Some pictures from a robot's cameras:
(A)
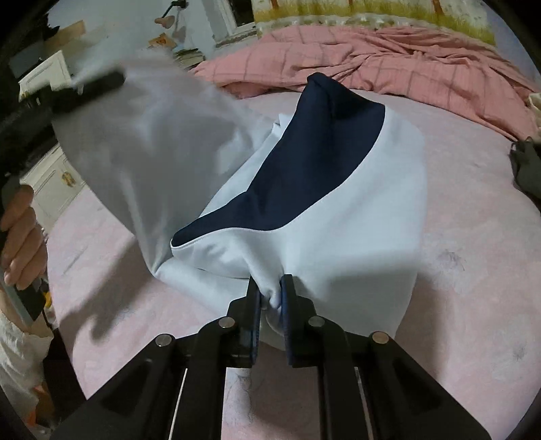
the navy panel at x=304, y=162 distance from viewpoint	157mm
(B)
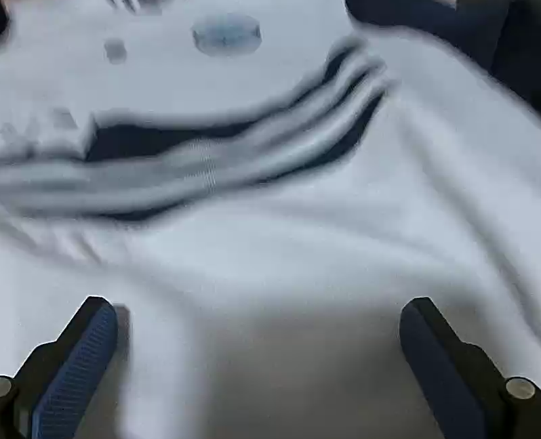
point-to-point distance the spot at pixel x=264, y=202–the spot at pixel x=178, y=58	185mm
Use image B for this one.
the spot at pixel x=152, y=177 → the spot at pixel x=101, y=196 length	25mm
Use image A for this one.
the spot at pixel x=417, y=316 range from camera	105mm
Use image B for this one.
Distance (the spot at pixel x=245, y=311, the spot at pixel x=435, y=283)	64mm
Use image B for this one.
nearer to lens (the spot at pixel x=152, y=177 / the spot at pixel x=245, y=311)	the spot at pixel x=245, y=311
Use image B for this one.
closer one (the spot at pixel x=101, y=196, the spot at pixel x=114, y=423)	the spot at pixel x=114, y=423
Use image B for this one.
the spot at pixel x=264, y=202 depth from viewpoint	170mm
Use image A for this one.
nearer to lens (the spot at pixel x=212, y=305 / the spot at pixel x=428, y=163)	the spot at pixel x=212, y=305
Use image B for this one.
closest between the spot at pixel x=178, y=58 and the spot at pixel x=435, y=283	the spot at pixel x=435, y=283
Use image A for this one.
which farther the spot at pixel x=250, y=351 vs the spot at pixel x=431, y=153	the spot at pixel x=431, y=153
